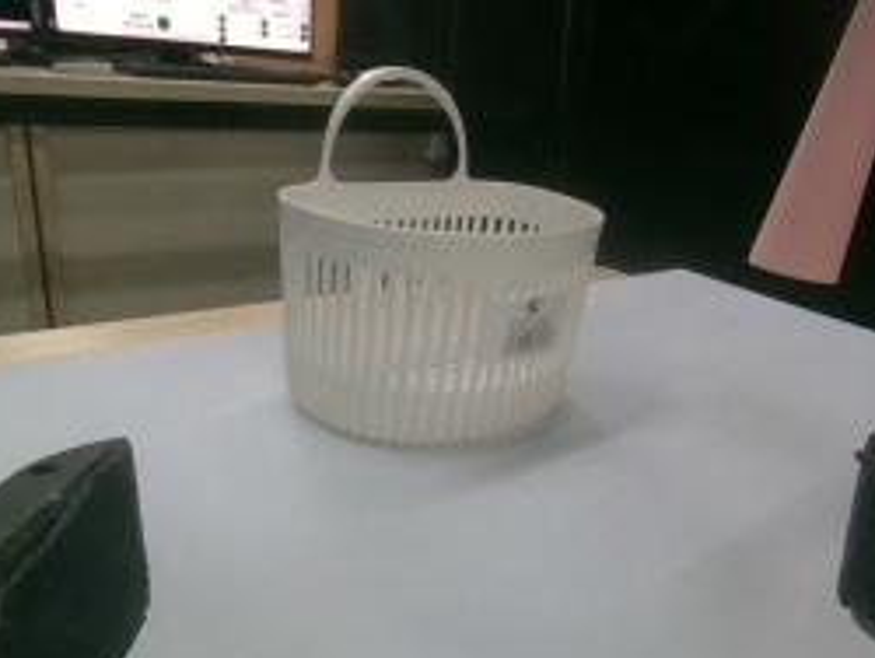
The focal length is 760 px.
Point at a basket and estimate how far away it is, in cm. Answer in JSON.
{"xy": [439, 316], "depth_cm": 31.5}
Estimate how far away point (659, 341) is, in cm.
51.2
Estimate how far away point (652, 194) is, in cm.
128.2
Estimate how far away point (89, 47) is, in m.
1.579
